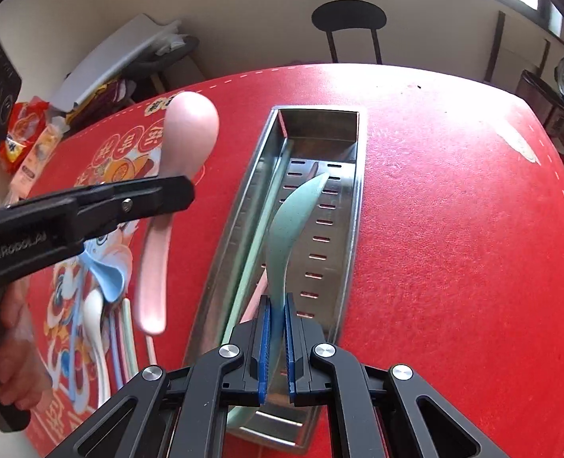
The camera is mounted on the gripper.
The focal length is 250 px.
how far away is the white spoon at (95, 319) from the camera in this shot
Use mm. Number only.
198
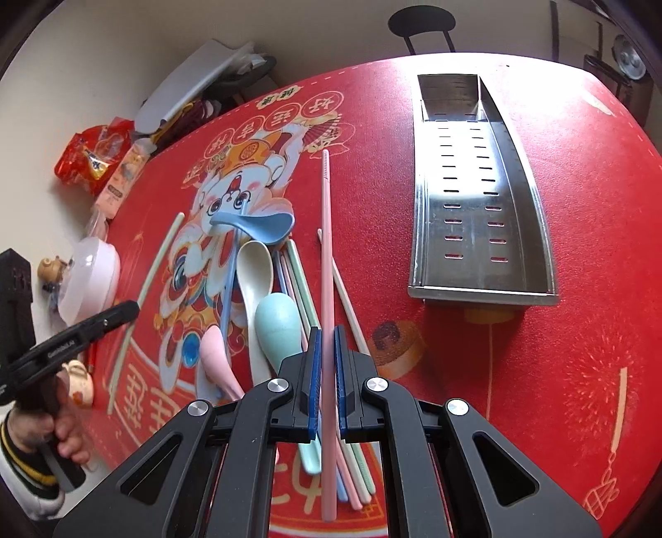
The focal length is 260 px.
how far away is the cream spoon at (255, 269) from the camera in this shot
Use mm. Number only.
232
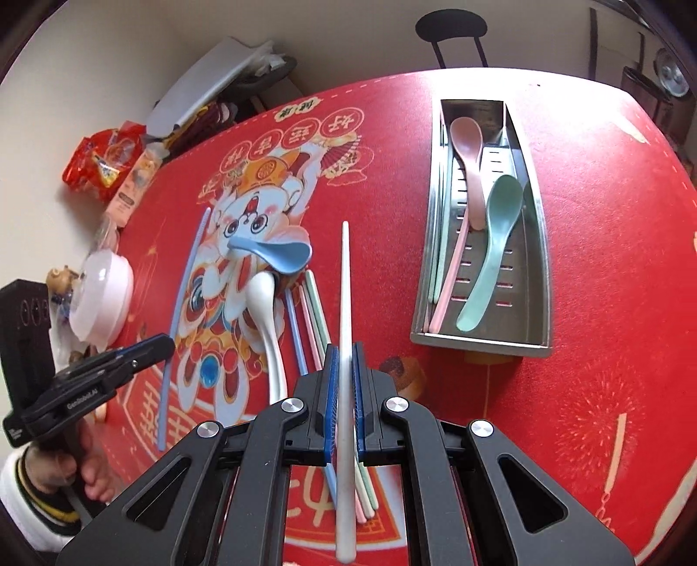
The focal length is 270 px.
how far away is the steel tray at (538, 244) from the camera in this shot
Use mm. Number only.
166
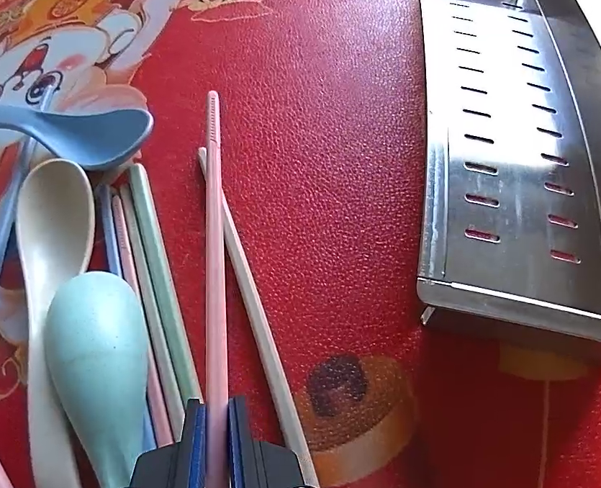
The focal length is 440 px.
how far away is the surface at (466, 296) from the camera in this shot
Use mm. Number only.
111
